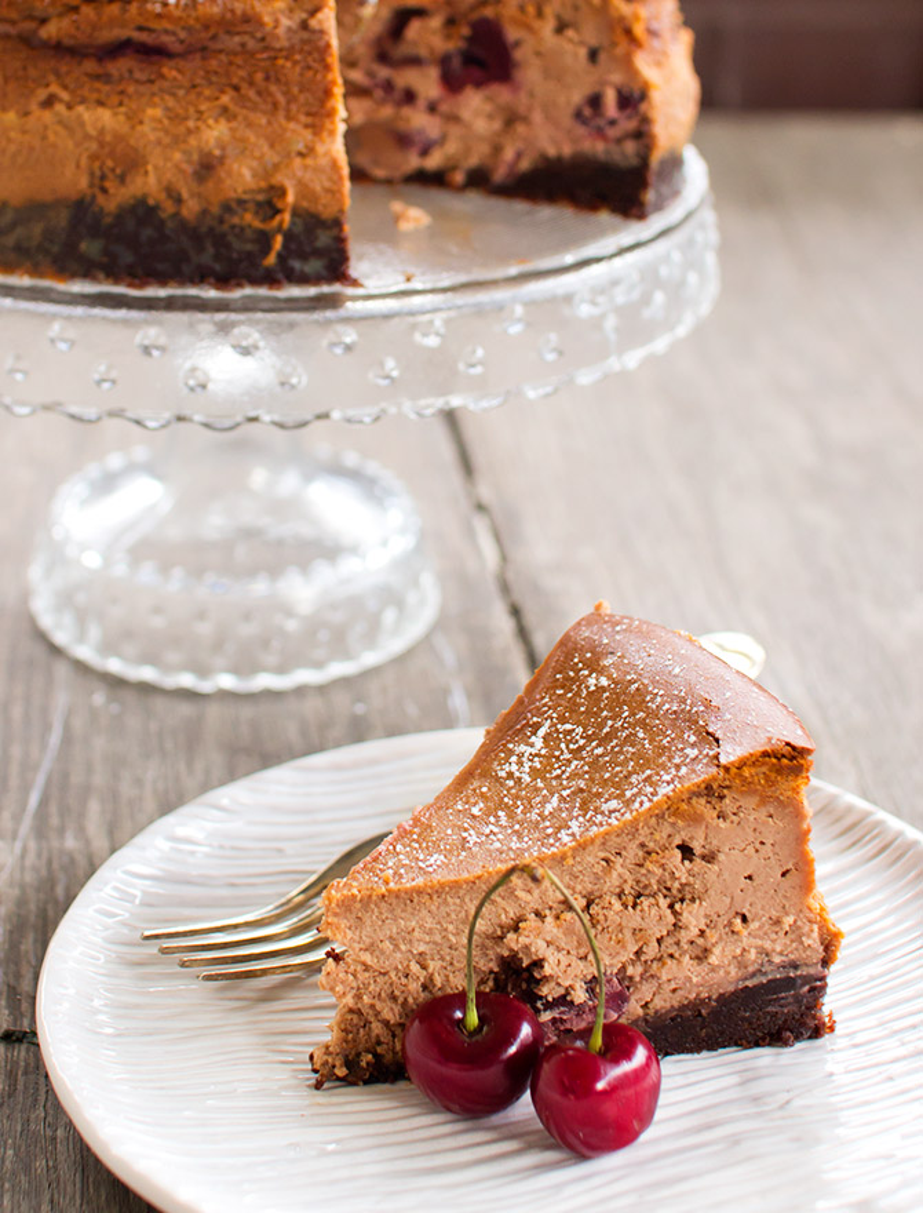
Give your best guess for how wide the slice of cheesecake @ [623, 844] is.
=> About 7.8 cm.
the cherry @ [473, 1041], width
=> About 2.5 cm.
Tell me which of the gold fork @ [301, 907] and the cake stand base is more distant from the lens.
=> The cake stand base.
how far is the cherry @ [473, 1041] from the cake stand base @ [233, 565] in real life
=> About 25.0 cm.
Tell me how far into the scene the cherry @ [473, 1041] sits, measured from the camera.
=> About 43.2 cm.
